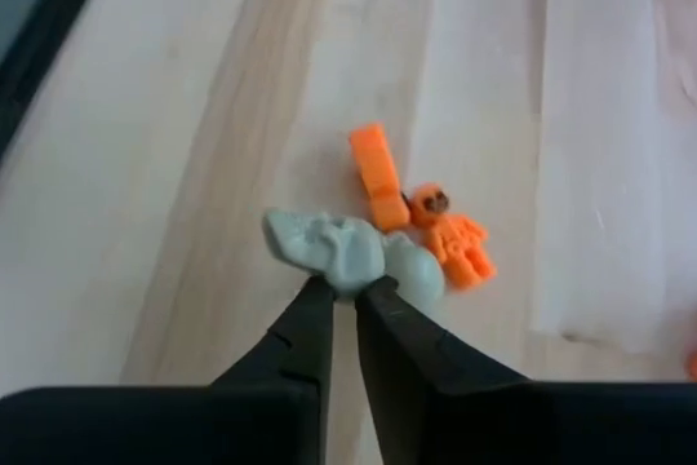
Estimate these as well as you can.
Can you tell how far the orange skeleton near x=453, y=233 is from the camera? 12.8 cm
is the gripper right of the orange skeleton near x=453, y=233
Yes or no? No
